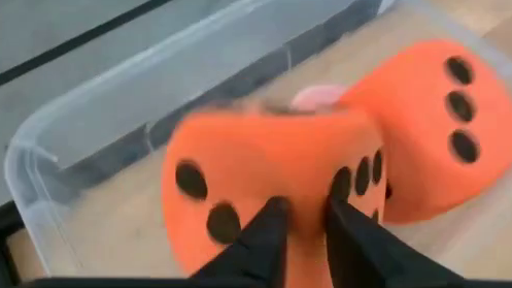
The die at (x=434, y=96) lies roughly 0.097 m from the fingertips.
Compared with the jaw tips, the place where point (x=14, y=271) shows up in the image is lower.
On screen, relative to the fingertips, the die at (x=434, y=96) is higher.
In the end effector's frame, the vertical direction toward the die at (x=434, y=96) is up.
